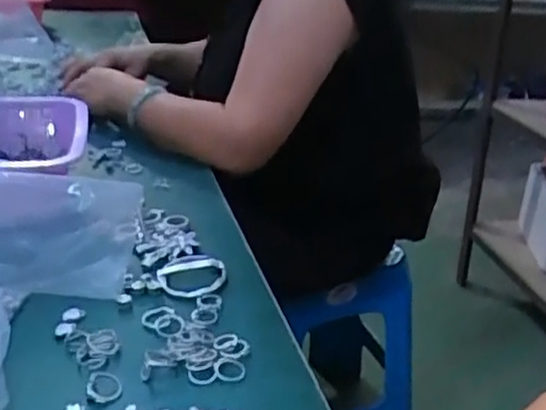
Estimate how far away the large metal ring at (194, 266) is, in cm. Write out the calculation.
Edge pixels: (158, 283), (226, 271)
Physical size ≈ 6.1 cm
Size in pixels = √((226 − 158)² + (283 − 271)²) = 69 px
Focal length ≈ 660 px
Distance from the camera = focal length × physical size / size in pixels = 660 × 6.1 / 69 = 58.3 cm
